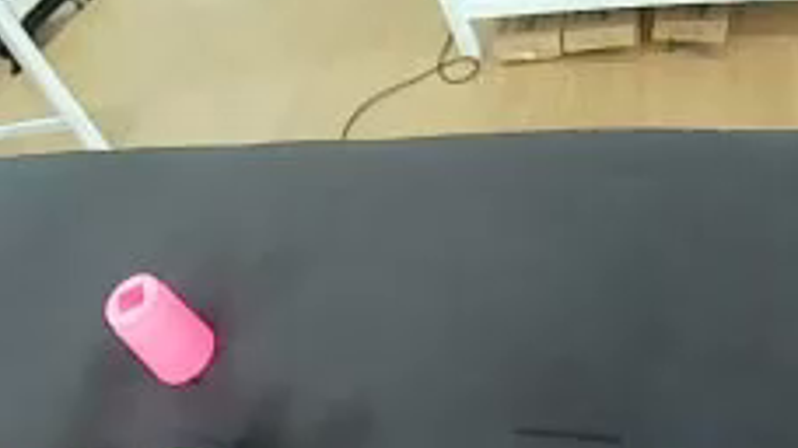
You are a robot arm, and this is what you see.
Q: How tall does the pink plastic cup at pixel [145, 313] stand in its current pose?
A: It stands 5.4 cm high.
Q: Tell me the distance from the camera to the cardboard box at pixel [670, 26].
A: Looks like 149.9 cm.
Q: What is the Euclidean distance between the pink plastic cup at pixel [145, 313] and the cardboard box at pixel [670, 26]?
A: They're about 143.3 cm apart.
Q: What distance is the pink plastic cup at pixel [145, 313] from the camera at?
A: About 36.6 cm.
